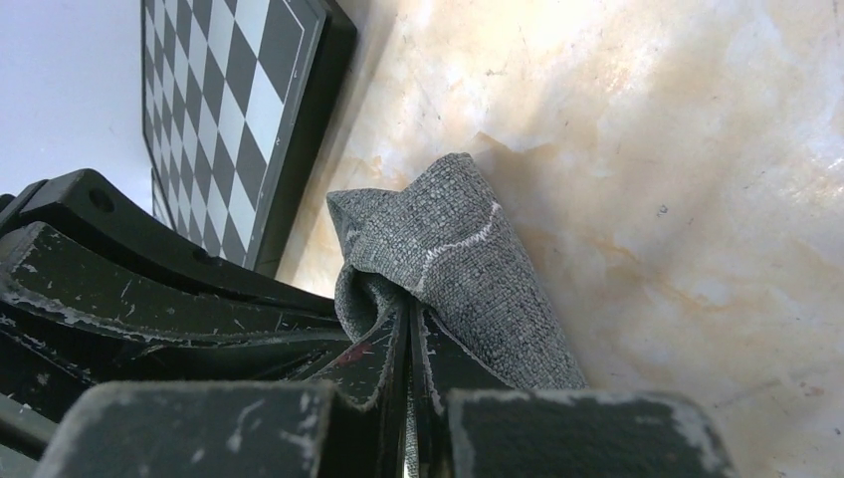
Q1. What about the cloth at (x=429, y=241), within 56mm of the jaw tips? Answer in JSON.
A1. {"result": true}

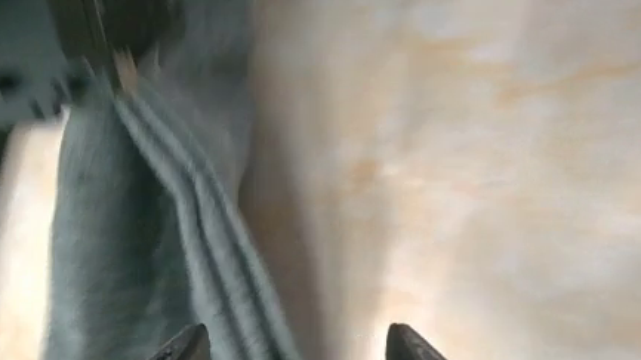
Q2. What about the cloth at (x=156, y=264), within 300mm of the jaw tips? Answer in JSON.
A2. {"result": true}

